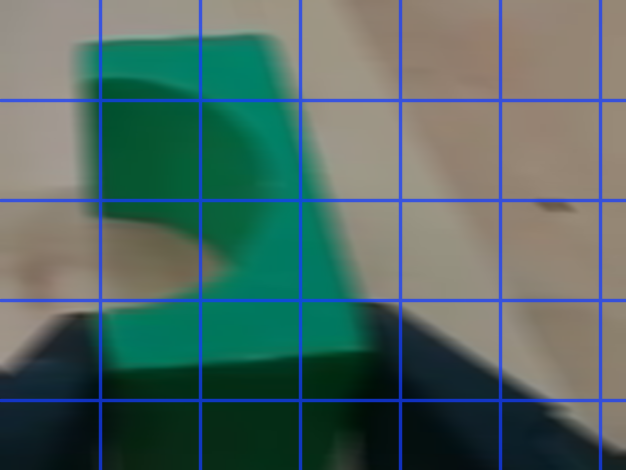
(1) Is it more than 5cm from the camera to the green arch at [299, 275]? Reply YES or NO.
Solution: YES
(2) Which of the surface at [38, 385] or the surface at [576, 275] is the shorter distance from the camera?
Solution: the surface at [38, 385]
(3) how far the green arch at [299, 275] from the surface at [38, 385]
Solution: 3.4cm
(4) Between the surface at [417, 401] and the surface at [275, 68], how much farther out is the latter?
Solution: 4.4cm
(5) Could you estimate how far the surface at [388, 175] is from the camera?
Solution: 16.0cm
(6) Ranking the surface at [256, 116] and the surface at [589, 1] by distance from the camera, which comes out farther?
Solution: the surface at [589, 1]
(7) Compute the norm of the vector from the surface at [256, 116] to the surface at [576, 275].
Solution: 6.1cm
